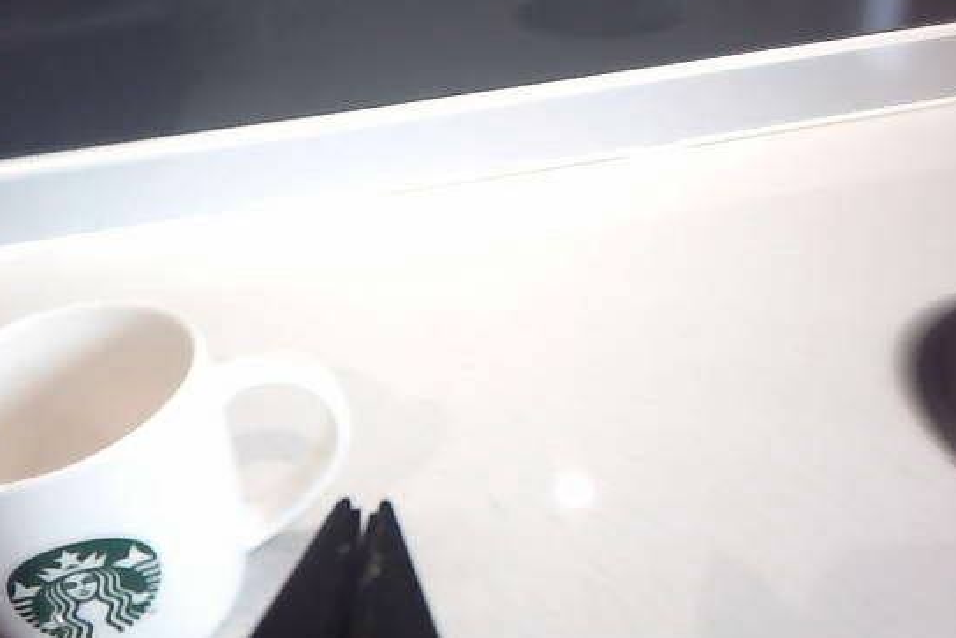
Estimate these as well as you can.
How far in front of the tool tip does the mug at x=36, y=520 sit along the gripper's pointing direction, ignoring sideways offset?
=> approximately 7.6 centimeters
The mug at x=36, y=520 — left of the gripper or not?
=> yes
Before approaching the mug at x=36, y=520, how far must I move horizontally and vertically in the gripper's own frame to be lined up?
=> left by 10.0 centimeters and down by 9.7 centimeters
